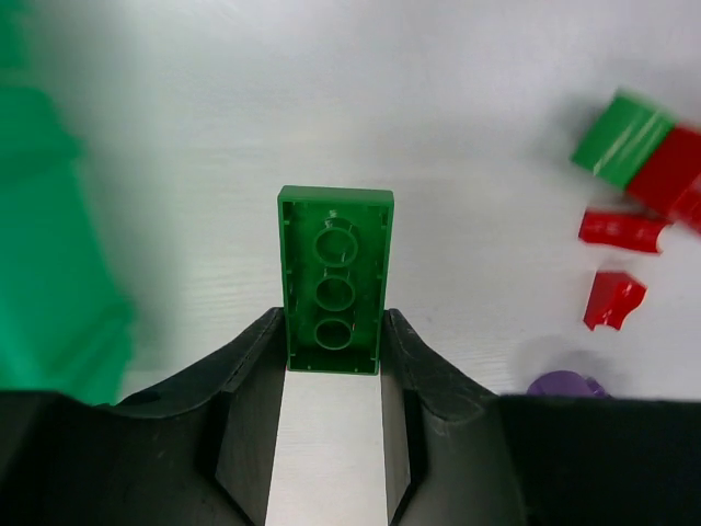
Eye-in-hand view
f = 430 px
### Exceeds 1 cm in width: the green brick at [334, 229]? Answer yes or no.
yes

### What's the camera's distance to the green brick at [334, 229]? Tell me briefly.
It's roughly 11.8 cm from the lens.

